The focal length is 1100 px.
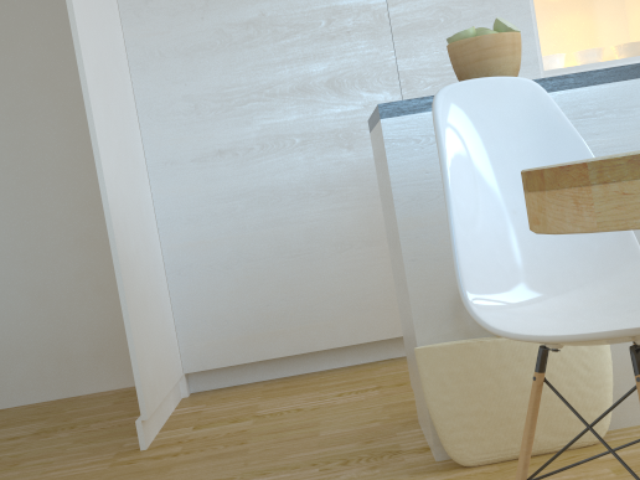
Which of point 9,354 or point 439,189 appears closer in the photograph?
point 439,189

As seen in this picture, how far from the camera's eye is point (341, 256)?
465 cm

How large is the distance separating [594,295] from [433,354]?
865mm

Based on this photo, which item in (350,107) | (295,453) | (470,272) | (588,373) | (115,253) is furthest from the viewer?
(350,107)

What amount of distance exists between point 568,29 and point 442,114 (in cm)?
353

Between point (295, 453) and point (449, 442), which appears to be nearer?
point (449, 442)

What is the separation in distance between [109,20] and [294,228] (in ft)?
3.64

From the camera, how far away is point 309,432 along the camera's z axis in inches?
139

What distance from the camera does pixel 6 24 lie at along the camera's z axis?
5222mm

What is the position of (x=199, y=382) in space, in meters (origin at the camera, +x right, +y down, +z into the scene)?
(-0.52, 0.61, 4.76)

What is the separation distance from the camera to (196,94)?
4628 mm

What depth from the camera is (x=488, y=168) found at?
193cm

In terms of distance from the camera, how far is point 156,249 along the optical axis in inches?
179

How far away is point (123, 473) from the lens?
342 cm

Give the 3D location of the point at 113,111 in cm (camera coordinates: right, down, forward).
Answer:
(-75, -47, 408)

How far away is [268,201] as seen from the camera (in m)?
4.64

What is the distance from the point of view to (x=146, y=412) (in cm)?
372

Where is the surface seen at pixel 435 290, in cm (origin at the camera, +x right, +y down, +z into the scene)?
(30, 13, 286)

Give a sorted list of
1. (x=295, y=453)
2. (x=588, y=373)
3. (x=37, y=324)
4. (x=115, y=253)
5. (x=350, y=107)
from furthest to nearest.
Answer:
(x=37, y=324), (x=350, y=107), (x=115, y=253), (x=295, y=453), (x=588, y=373)

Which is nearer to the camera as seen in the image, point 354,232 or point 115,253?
point 115,253

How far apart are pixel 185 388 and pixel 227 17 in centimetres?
156

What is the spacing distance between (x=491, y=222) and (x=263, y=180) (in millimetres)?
2815

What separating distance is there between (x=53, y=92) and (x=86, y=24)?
1467mm
